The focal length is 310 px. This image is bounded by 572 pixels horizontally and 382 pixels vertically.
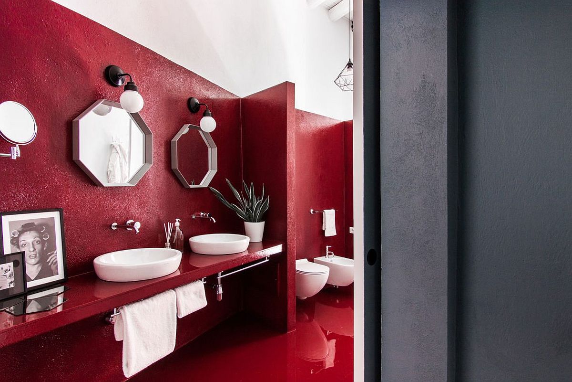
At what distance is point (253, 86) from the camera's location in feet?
11.1

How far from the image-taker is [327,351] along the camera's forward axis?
2535mm

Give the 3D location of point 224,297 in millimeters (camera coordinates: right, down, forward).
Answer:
(-598, 1032, 3031)

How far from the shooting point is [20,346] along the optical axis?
1.55m

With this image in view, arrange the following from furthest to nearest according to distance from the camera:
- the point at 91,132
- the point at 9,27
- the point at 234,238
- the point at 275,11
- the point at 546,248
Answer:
the point at 275,11, the point at 234,238, the point at 91,132, the point at 9,27, the point at 546,248

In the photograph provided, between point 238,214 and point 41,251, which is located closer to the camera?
point 41,251

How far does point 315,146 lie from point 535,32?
11.1ft

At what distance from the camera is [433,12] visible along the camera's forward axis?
2.39 feet

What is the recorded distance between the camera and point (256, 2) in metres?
3.35

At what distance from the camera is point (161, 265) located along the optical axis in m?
1.72

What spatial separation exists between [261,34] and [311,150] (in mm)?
1417

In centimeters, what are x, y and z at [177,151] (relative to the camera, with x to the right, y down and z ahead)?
(-87, -31, 250)

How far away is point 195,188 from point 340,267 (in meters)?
1.86

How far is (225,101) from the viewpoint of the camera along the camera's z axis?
3.03 m

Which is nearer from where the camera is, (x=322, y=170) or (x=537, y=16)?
(x=537, y=16)

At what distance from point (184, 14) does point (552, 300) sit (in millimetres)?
2914

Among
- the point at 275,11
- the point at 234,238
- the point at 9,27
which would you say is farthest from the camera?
the point at 275,11

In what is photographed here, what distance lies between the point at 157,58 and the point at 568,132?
2.47 metres

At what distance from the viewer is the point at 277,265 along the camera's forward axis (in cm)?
289

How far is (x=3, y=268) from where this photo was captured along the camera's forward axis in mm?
1316

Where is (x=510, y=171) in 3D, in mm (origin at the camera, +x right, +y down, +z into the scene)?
(456, -39, 635)

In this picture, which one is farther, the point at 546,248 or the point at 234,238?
the point at 234,238

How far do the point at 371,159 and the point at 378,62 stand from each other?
263 millimetres
